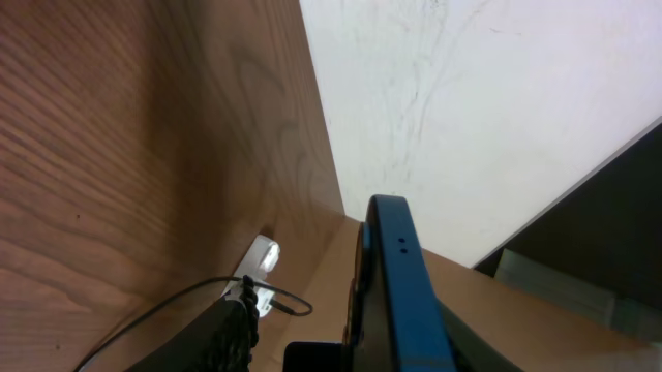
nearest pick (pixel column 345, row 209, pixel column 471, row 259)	pixel column 471, row 259
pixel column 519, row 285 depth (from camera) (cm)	81.7
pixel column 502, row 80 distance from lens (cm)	32.8
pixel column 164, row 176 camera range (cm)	28.4
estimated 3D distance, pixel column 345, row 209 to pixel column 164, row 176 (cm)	66.7
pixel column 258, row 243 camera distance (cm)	48.7
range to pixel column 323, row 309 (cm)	84.8
